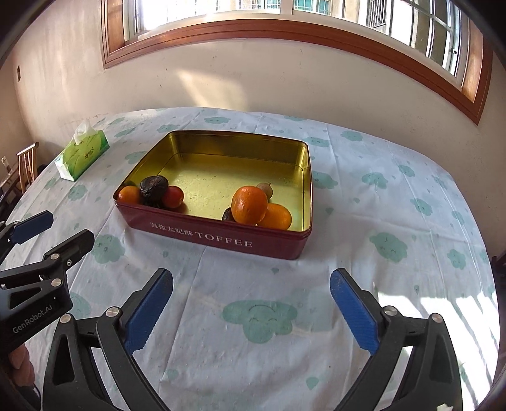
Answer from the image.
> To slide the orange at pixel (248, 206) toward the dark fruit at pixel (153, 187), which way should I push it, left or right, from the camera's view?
Left
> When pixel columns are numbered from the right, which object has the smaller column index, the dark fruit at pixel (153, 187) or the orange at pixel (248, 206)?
The orange
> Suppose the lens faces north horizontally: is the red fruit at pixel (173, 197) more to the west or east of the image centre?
West
